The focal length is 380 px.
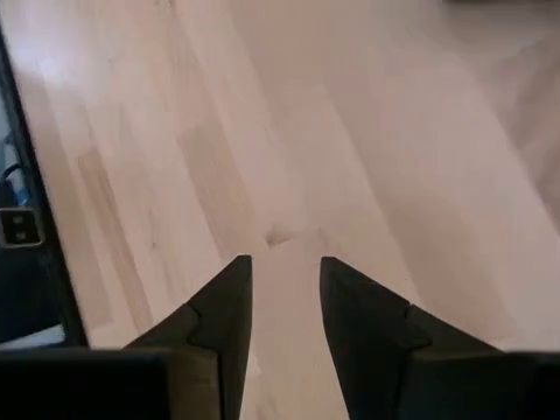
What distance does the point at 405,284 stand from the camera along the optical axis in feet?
0.921

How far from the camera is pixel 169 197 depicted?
1.161ft

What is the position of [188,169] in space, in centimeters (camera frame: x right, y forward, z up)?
(-8.5, 34.7, 3.7)

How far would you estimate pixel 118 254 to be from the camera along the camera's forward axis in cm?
37.5

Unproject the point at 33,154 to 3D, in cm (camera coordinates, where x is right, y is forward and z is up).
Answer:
(-28.9, 42.3, 6.5)

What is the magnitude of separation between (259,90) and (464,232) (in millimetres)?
194

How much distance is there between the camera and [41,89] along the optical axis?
1.379ft

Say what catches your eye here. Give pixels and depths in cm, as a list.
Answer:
- wooden table (408,139): 28.2 cm

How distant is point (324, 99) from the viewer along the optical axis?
304 millimetres

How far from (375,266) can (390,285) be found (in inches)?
0.67

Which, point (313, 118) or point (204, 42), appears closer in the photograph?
point (313, 118)

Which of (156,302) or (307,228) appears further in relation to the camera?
(156,302)

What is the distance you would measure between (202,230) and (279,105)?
0.129 m

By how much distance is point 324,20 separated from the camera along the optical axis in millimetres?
305

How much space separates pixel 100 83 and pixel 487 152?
364mm

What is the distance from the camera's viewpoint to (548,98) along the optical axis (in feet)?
0.830

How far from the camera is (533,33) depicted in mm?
256

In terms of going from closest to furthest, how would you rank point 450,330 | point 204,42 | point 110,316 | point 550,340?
point 450,330 < point 550,340 < point 204,42 < point 110,316
